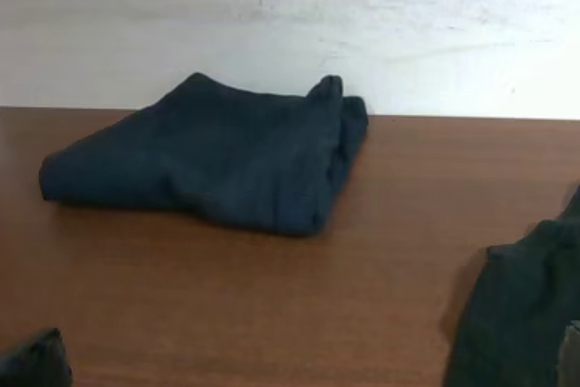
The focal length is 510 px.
**Question:** Is the target, the dark cloth seen at column 234, row 156, left or right of where the fingers are? Answer in a sentence.
**Answer:** Horizontally, the dark cloth seen at column 234, row 156 is offset from the gripper to the left.

**Question:** Along the direction of approach, how far does the dark cloth seen at column 234, row 156 lie ahead of the tips? No need to be exact. Answer in a sentence.
**Answer:** Measured along the approach axis, the fingertips are short of the dark cloth seen at column 234, row 156 by 0.36 meters.

